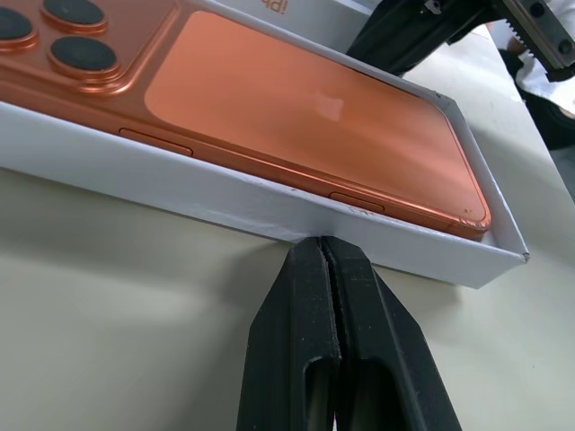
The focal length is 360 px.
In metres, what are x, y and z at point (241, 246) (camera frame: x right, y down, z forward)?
(-0.013, 0.008, 0.098)

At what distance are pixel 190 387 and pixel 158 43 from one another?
0.094 metres

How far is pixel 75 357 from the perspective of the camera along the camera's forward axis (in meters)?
0.072

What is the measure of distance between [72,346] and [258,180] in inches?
2.10

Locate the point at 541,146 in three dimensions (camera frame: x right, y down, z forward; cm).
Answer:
(17.2, -4.9, 23.9)

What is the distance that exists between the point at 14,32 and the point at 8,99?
0.66 inches

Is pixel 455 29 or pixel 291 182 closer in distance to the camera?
pixel 291 182

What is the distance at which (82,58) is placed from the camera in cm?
8.3

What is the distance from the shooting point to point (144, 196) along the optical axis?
0.090m

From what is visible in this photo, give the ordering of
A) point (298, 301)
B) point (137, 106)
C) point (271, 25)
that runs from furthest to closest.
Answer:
point (271, 25) > point (137, 106) > point (298, 301)

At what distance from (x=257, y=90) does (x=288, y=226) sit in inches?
1.74

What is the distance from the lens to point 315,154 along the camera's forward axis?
9.7cm

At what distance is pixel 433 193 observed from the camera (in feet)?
0.358

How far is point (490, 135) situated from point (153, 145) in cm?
20.8

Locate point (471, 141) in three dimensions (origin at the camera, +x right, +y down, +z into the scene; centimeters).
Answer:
(7.6, -3.2, 14.6)

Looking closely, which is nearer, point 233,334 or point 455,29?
point 233,334

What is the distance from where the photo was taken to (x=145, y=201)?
0.091 metres

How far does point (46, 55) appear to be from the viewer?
0.082 m

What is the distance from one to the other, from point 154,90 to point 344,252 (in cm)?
6.2

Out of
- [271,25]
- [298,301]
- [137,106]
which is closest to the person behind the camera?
[298,301]

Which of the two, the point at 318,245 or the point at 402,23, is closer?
the point at 318,245

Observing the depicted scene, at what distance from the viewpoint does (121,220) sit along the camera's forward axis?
0.090m

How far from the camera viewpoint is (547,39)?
0.139 m
